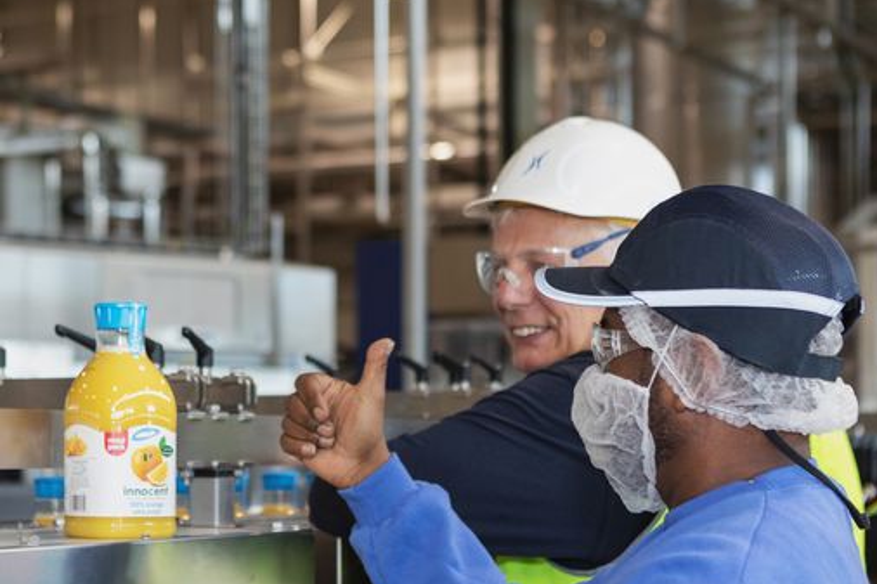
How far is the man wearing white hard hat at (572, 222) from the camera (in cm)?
214.8
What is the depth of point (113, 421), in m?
1.581
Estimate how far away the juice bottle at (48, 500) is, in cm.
187.7
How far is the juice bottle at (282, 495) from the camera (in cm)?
207.8
